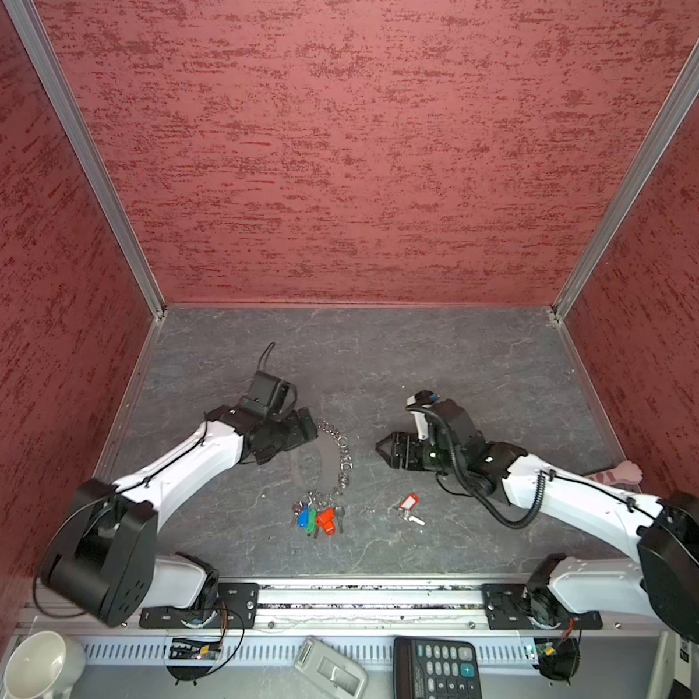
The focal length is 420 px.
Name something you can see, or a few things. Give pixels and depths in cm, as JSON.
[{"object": "red key tag with key", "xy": [410, 502], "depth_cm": 87.3}, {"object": "grey plastic device", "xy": [338, 673], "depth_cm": 68.1}, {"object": "black desk calculator", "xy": [423, 668], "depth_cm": 67.5}]
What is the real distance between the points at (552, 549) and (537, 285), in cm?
71.1
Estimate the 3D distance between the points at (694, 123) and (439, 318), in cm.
66.7
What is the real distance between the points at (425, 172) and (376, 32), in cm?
29.1
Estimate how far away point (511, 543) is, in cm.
82.8
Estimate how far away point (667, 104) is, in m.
0.841
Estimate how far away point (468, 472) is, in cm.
64.3
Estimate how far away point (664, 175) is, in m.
0.892
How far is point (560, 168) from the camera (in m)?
0.950
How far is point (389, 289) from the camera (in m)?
1.229
